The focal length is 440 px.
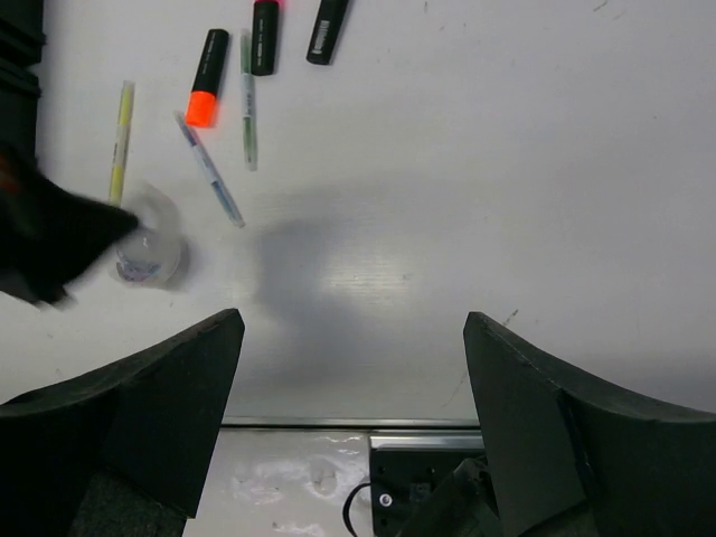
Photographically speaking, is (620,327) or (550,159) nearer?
(620,327)

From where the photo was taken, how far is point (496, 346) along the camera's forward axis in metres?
0.113

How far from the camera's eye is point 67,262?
27.4 cm

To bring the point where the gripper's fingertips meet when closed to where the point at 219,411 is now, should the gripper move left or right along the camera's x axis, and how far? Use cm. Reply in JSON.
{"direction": "left", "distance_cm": 3.8}

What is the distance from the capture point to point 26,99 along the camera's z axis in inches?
20.34

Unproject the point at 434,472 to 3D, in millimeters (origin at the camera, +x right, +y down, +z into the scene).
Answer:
(53, 164, 346)

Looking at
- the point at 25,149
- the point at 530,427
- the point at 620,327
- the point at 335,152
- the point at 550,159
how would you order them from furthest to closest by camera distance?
the point at 25,149
the point at 335,152
the point at 550,159
the point at 620,327
the point at 530,427

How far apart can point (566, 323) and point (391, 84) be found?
10.17 inches

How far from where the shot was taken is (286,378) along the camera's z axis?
0.398 meters

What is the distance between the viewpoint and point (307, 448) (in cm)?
38.0

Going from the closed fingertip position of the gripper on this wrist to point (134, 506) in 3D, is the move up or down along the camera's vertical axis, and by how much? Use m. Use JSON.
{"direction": "down", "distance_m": 0.027}

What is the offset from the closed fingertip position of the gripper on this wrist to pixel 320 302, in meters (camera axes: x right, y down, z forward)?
(-0.037, 0.015, 0.248)

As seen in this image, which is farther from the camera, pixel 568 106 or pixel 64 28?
pixel 64 28

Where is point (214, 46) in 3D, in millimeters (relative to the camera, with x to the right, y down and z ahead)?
(-159, -226, 450)

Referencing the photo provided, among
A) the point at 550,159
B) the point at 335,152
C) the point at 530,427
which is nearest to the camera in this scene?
the point at 530,427

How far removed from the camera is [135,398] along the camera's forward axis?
0.273 ft

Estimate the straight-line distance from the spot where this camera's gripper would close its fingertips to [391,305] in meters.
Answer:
0.231

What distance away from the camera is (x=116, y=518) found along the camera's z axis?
79 millimetres

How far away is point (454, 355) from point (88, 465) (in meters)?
0.314

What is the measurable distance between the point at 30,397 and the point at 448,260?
12.60 inches

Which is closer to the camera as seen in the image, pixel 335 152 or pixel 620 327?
pixel 620 327

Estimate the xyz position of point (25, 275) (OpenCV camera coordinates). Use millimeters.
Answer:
(-189, 6, 239)

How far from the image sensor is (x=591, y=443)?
0.065 metres

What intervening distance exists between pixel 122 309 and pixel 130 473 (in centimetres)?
43.3

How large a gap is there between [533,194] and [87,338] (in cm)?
47.0

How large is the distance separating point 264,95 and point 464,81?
0.198 meters

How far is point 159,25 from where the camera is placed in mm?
492
